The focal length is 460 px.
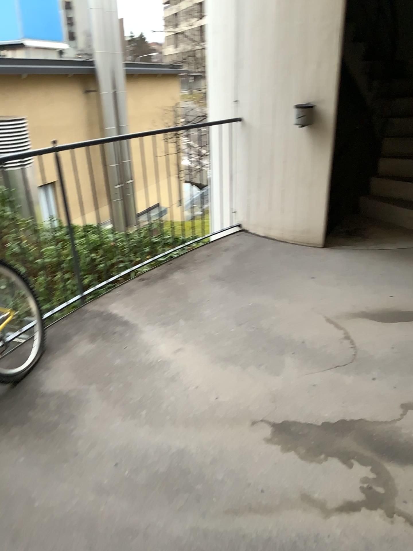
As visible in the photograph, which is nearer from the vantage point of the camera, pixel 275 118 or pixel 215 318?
pixel 215 318

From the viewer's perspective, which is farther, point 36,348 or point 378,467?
point 36,348

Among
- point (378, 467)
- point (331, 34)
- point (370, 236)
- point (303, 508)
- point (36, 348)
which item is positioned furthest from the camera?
point (370, 236)

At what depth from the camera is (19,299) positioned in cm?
259

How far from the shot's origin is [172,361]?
241 centimetres

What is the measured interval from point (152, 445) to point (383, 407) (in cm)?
103

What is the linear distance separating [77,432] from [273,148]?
9.18 ft

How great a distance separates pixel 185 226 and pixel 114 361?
177 centimetres

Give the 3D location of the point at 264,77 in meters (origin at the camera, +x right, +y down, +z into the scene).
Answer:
(0.48, -1.55, 3.69)

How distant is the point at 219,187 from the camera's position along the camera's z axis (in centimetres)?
440

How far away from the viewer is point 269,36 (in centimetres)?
355

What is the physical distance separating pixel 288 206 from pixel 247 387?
213 cm

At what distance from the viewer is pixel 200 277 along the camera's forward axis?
3416mm

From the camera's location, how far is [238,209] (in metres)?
4.31

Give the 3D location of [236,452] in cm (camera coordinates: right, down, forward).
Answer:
(12, 73, 182)

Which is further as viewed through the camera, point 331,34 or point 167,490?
point 331,34

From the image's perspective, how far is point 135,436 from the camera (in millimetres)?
1905

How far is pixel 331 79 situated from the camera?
343 cm

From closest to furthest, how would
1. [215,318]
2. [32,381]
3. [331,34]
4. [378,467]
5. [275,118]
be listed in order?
[378,467] → [32,381] → [215,318] → [331,34] → [275,118]

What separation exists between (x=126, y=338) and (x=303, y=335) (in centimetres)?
102

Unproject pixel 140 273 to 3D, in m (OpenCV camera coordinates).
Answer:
(-0.50, 0.03, 3.49)

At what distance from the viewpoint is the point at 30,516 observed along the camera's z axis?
5.14 feet

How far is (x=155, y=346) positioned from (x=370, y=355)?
116 centimetres
